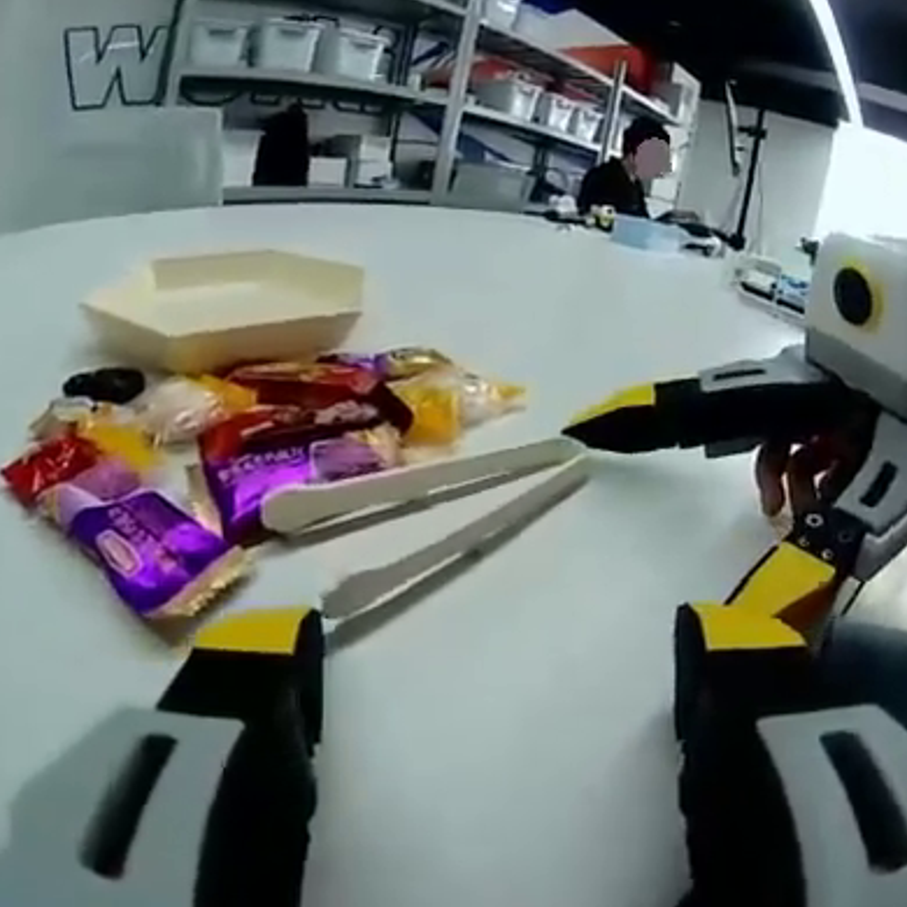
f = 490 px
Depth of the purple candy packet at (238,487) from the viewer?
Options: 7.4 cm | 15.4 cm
15.4 cm
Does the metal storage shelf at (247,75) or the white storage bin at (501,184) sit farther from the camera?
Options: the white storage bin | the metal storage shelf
the white storage bin
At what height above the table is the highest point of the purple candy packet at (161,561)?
1.9 cm
